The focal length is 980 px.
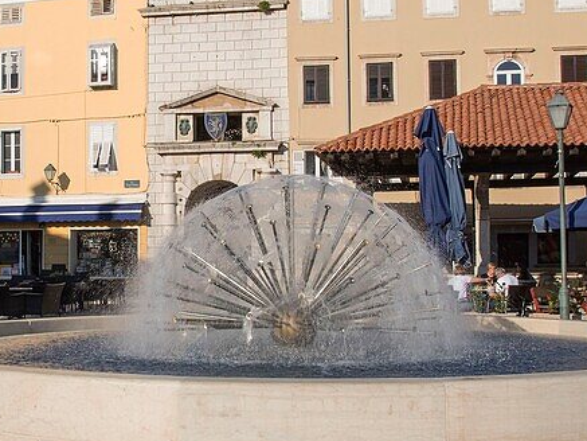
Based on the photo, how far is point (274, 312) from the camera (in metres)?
7.24

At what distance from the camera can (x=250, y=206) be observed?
7.88m

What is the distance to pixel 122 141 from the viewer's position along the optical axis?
30360mm

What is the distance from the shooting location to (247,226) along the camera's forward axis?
26.0ft

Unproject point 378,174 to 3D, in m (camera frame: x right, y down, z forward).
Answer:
(1.89, -1.07, 23.05)

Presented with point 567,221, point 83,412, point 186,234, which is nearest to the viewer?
point 83,412

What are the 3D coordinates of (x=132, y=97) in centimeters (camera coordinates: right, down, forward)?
(-505, -387, 3039)

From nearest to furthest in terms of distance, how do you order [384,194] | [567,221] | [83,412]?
[83,412]
[567,221]
[384,194]

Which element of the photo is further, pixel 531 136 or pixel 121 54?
pixel 121 54

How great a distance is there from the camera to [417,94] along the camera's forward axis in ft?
96.4

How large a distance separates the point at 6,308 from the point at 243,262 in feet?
42.4

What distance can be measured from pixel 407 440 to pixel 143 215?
2622 cm

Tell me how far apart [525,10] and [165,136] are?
1109cm

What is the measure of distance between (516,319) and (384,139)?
12.4 meters

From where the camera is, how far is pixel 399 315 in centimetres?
783

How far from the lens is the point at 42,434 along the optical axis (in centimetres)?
403

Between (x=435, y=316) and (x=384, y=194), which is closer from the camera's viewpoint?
(x=435, y=316)

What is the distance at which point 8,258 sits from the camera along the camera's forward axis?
31100 millimetres

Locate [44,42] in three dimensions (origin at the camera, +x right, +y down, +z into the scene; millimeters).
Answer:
(-8109, -5852, 31238)

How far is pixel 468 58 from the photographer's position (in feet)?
96.4

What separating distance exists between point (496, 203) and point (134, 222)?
10522 millimetres

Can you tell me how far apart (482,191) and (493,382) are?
18301 millimetres
